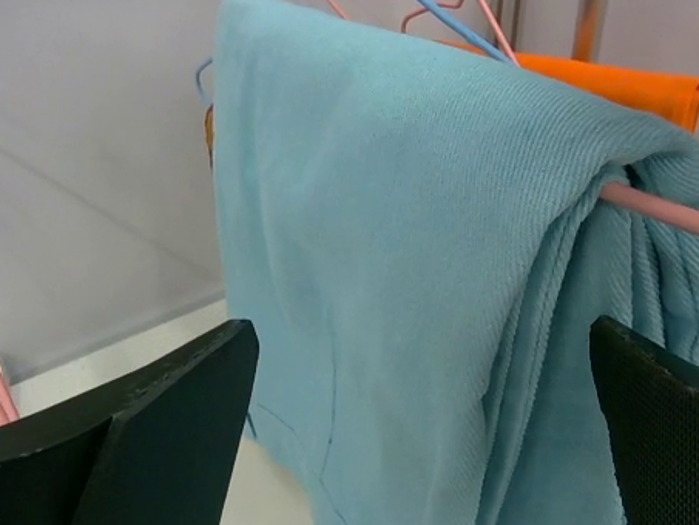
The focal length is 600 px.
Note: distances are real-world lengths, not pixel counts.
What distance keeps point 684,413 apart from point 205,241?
0.615 m

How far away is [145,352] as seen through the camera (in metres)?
0.630

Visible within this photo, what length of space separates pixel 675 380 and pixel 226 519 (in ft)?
1.502

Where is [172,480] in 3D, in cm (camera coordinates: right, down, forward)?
(-3.0, 3.7, 10.6)

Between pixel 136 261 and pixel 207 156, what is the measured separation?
13.0cm

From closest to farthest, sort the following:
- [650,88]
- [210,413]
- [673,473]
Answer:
[673,473], [210,413], [650,88]

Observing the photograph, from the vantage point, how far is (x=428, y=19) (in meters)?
0.662

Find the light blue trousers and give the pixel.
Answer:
[422,270]

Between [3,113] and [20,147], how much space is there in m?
0.030

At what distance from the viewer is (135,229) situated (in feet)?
2.027

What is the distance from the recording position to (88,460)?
82 mm

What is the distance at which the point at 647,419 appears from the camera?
10.6 cm

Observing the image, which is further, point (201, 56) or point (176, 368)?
point (201, 56)

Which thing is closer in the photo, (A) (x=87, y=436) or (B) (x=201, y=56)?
(A) (x=87, y=436)

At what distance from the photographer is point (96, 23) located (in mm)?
504

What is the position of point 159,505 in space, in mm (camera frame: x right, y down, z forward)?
(-31, 40, 102)

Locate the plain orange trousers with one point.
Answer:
(607,82)

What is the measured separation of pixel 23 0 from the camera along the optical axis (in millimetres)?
473

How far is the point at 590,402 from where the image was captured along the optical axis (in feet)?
0.507
